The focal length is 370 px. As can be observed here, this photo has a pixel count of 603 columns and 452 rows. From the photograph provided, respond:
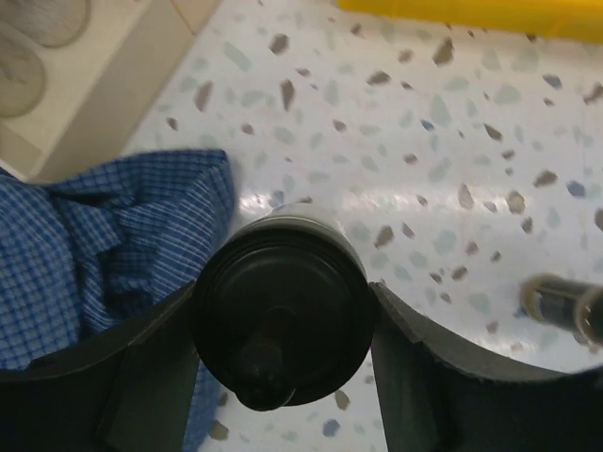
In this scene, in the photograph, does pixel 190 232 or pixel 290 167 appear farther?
pixel 290 167

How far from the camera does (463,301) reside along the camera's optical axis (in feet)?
0.981

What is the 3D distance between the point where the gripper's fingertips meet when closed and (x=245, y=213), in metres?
0.176

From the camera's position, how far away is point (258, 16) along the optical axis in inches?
12.58

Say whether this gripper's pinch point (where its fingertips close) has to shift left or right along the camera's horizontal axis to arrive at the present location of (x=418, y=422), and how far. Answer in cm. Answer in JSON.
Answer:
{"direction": "right", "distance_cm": 3.3}

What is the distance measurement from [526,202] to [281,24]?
256 millimetres

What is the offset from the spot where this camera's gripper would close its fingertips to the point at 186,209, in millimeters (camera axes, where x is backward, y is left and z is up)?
(-113, 78, 38)

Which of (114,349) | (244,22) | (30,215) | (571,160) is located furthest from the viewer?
(244,22)

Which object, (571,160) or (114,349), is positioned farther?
(571,160)

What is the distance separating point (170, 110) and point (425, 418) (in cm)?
31.9

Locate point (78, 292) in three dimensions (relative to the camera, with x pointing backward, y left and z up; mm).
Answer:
(-244, 154, -43)

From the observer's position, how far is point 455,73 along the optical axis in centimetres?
30.6

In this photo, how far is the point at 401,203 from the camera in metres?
0.305

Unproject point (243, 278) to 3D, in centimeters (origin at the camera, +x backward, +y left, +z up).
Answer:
(-11.5, 2.0, -1.5)

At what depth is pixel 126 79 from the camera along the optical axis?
0.904 ft

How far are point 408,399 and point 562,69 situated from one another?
0.330 m

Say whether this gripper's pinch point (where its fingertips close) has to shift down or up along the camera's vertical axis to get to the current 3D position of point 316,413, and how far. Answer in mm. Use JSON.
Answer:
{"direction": "down", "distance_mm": 129}

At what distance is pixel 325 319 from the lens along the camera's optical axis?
0.115 m

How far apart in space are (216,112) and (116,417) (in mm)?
285

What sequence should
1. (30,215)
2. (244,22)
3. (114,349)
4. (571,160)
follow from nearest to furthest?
(114,349) < (30,215) < (571,160) < (244,22)

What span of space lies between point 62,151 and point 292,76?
18.7 centimetres

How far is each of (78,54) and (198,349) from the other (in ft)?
1.087

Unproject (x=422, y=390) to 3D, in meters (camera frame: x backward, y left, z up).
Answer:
(-0.079, -0.025, -0.035)

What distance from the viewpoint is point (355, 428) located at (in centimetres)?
30.1

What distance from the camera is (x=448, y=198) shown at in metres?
0.303

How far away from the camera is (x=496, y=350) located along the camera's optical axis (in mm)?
296

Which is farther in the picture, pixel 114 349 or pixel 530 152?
pixel 530 152
